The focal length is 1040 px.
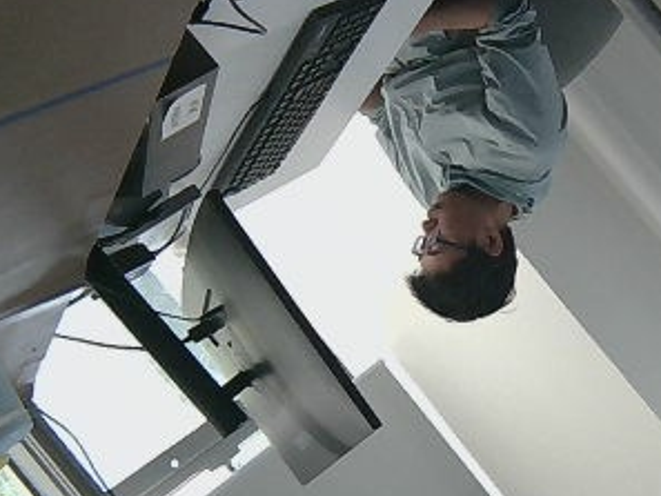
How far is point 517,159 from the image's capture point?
1.98 meters

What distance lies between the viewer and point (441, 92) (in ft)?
6.60

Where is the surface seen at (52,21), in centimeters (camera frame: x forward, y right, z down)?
(73.1, -18.1, -14.9)

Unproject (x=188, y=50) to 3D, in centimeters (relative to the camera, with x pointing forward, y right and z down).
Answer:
(106.9, -13.8, -19.5)

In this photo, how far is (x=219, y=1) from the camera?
3.677ft

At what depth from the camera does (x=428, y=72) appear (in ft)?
6.64

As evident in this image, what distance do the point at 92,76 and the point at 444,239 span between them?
128.6 cm

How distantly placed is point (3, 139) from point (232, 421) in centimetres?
59.3

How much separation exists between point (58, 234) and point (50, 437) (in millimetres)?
495

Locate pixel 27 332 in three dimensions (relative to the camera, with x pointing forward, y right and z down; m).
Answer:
(1.252, -0.345, 0.099)

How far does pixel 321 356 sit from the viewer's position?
110.4cm

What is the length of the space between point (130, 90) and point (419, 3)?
2.439 ft

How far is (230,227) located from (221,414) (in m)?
0.29

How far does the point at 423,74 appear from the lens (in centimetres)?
203.1

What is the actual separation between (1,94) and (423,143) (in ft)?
4.57

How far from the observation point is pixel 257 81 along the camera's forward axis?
138.2 cm

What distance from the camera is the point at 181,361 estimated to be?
1.33m

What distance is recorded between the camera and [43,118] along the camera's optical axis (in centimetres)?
83.8
